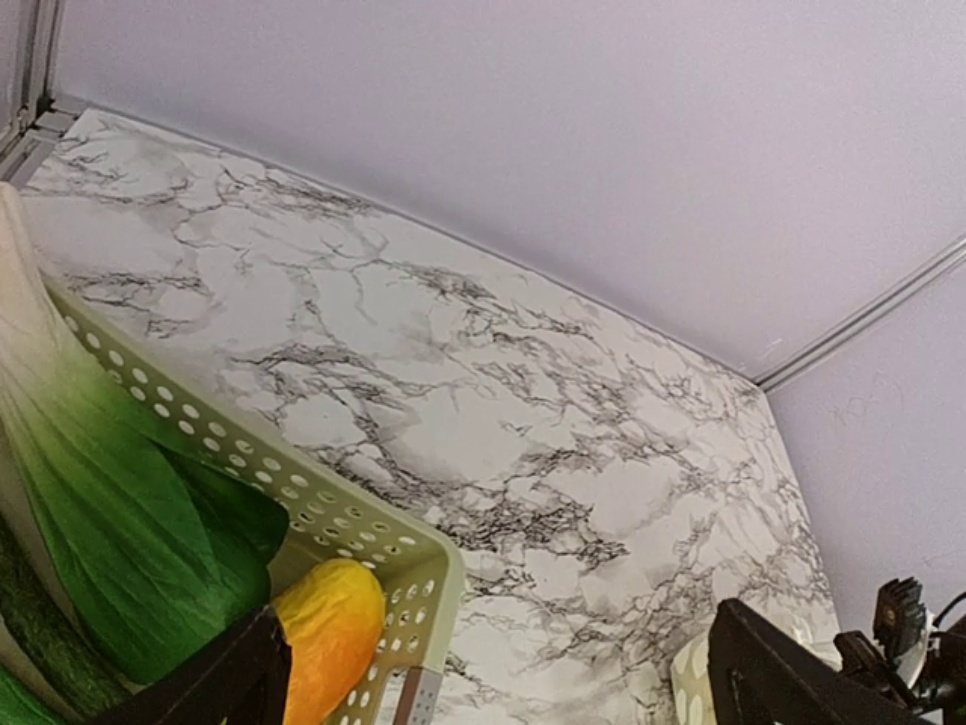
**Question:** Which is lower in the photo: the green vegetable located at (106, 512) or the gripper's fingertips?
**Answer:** the gripper's fingertips

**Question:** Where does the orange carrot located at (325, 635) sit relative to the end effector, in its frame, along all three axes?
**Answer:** 76 mm left / 102 mm down / 70 mm forward

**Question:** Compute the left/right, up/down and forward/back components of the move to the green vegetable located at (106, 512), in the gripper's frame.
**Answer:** 150 mm left / 26 mm down / 53 mm forward

